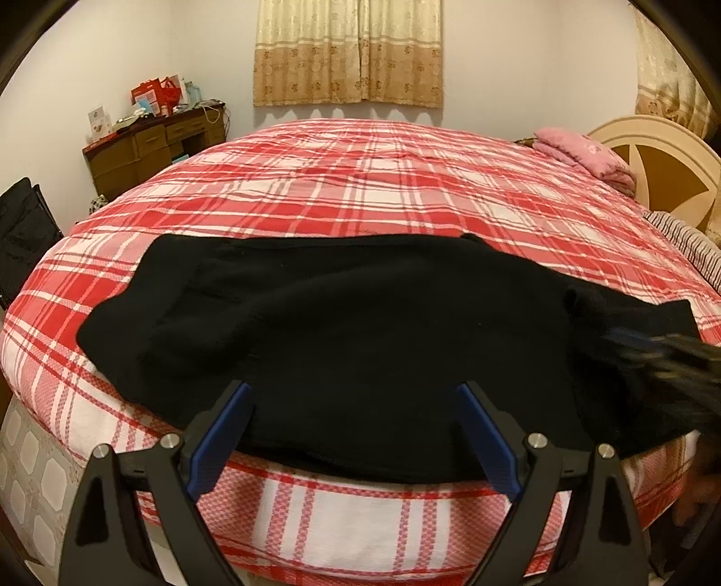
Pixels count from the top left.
Operator: Which is nearer to the camera, would you say: the point at (512, 308) or the bed near (361, 180)? Use a full sentence.
Robot: Between the point at (512, 308) and the bed near (361, 180), the one that comes first in depth is the point at (512, 308).
